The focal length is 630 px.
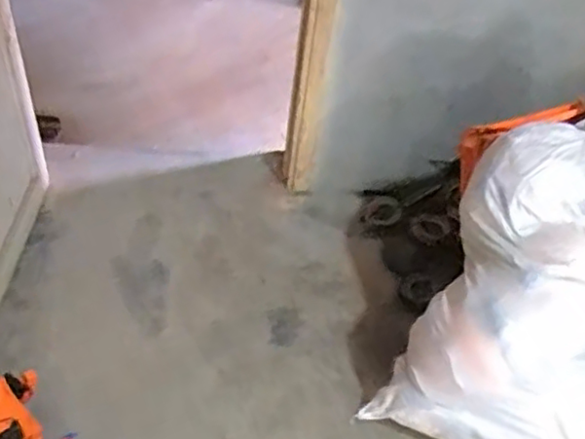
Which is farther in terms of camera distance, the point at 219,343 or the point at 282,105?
the point at 282,105

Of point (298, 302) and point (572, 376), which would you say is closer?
point (572, 376)

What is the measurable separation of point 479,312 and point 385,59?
0.786m

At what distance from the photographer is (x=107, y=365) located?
65.47 inches

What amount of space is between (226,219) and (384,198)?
0.502 meters

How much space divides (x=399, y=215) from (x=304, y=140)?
14.89 inches

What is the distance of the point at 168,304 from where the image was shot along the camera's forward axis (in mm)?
1795

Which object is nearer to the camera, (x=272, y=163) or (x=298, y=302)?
(x=298, y=302)

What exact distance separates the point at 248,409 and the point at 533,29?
4.021 feet

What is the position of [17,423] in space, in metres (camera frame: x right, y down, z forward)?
(-0.622, 0.462, 1.369)

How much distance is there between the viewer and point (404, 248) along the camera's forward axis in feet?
6.340

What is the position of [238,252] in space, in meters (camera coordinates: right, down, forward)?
(-0.162, 0.101, 1.893)

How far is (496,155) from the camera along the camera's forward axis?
1376 millimetres

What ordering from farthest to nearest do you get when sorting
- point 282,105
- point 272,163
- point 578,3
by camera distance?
point 282,105 → point 272,163 → point 578,3

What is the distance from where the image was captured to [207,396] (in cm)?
160.7

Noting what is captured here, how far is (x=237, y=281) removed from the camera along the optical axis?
182.7 centimetres

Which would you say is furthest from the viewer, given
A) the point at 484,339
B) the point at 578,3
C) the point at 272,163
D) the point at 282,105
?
the point at 282,105

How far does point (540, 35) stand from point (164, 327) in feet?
4.175

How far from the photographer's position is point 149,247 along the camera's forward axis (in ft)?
6.238

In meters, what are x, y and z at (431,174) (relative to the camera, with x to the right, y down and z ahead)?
(0.422, -0.133, 1.980)

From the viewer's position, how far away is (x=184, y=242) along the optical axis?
192.6 cm

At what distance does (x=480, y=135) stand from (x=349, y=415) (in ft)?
2.442

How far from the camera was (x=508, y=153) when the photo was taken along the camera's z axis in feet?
4.352
